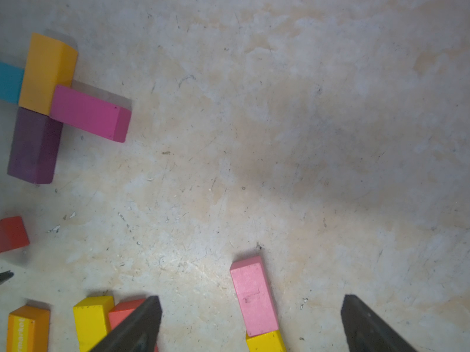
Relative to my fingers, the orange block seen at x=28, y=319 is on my left.
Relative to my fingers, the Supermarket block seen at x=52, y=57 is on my left.
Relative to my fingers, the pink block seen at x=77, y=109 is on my left.
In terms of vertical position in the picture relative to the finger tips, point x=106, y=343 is further down.
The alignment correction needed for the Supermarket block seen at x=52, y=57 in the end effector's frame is 0.166 m left and 0.102 m up.
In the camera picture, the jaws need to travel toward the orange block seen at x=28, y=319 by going down.
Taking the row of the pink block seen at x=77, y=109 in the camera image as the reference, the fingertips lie below it.
